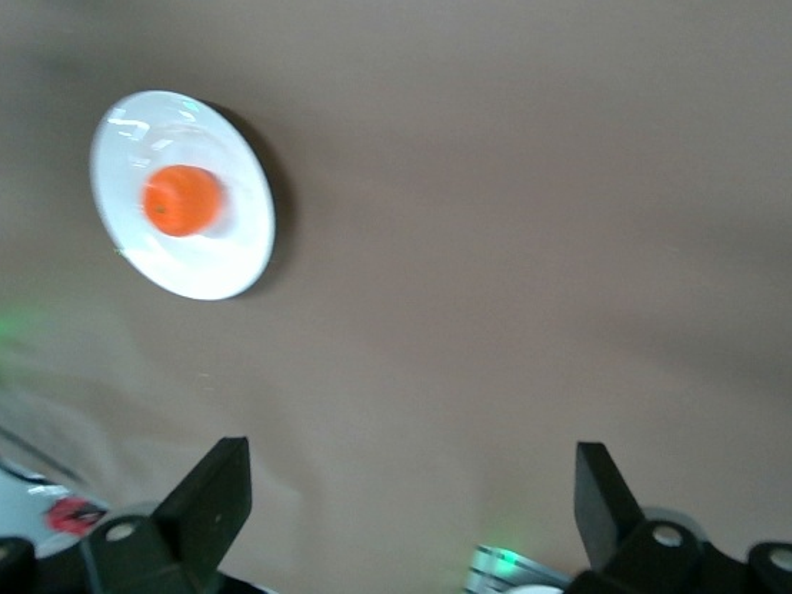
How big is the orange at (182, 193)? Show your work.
Real size ≈ 7.1 cm
Edges: (182, 165), (182, 235)
Size in pixels = 235 − 165 = 70 px
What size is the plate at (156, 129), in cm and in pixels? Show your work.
Real size ≈ 22.4 cm
Edges: (134, 95), (230, 295)
Size in pixels = √((230 − 134)² + (295 − 95)²) = 222 px
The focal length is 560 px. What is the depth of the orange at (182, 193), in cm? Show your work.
Distance = focal length × real size / size in pixels = 560 × 7.1 / 70 = 56.8 cm
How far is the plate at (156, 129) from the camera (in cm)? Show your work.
Distance = focal length × real size / size in pixels = 560 × 22.4 / 222 = 56.5 cm
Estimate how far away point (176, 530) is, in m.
0.112
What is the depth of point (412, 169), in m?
0.529
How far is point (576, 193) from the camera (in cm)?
49.0
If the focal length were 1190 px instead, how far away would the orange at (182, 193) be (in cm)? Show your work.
Distance = focal length × real size / size in pixels = 1190 × 7.1 / 70 = 120.7 cm
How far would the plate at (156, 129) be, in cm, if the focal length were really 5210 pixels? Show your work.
Distance = focal length × real size / size in pixels = 5210 × 22.4 / 222 = 525.7 cm
